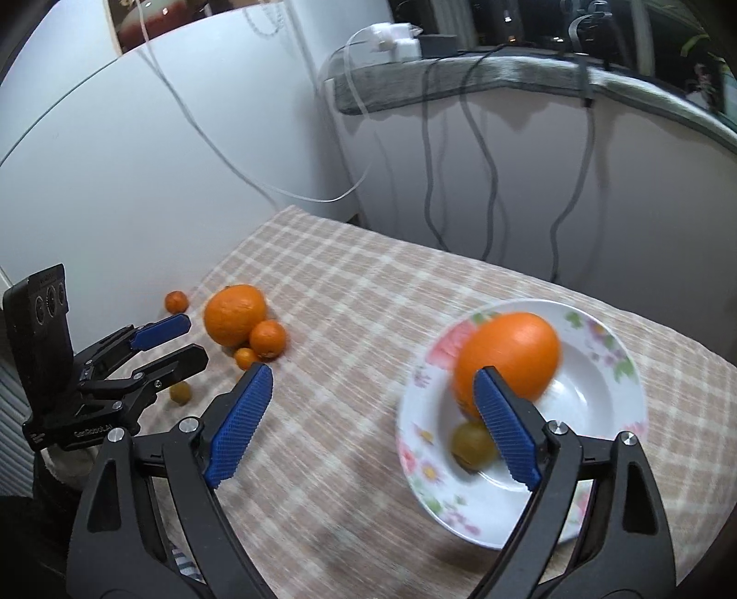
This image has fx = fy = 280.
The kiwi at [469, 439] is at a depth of 14.6cm.
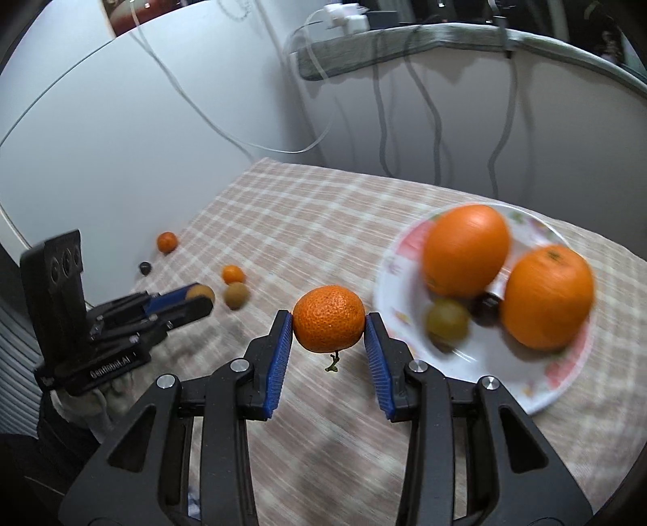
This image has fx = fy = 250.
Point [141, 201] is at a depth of 33.4cm.
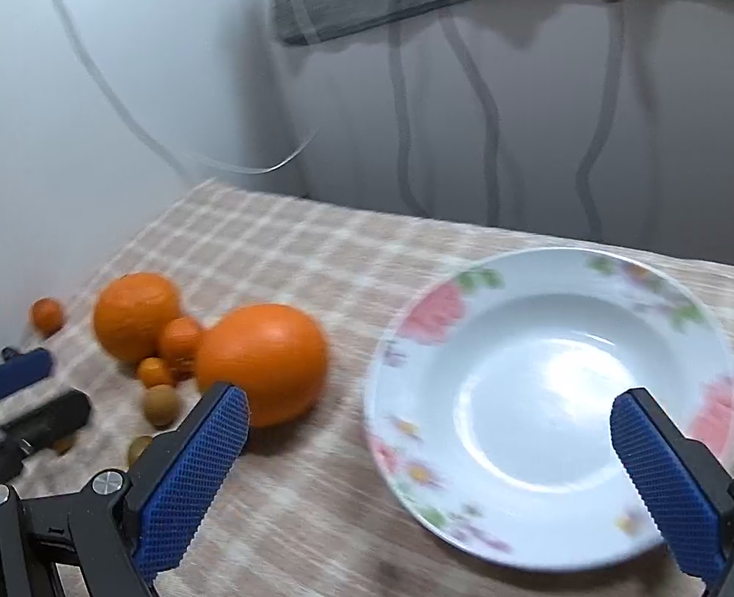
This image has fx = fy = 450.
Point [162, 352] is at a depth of 28.8cm.
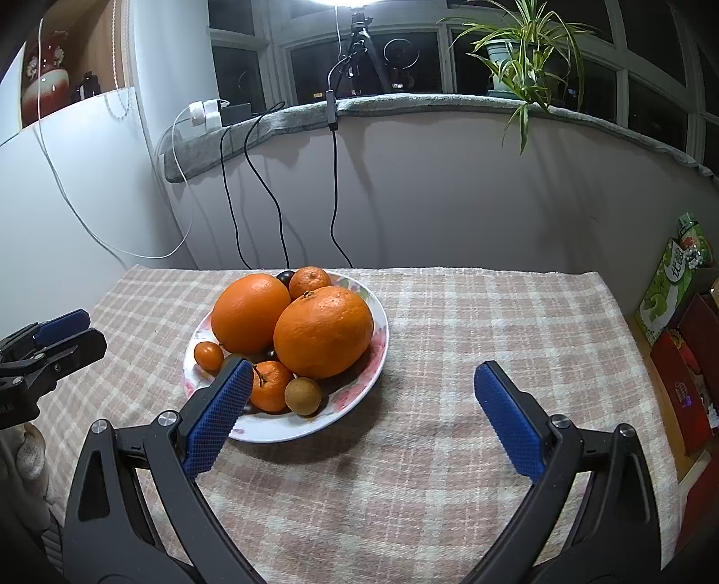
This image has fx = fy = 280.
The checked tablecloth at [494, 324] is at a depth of 23.4cm.
